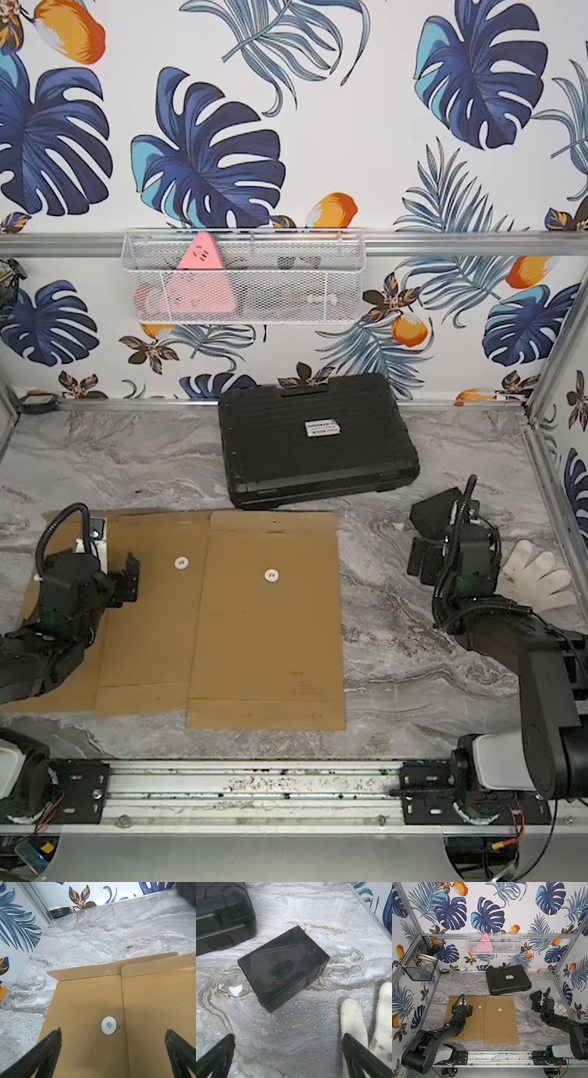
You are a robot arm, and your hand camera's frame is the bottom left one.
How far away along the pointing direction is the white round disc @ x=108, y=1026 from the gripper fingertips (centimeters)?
Depth-wise, along the approach, the white round disc @ x=108, y=1026 lies in front of the fingers by 5.3 cm.

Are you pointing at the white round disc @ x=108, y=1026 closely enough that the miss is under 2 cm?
no

